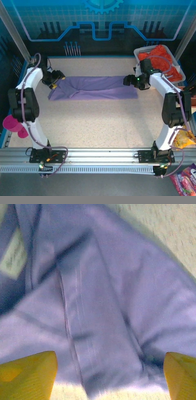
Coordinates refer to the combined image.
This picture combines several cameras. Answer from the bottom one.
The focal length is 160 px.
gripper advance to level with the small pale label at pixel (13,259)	3 inches
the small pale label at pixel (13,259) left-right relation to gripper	left
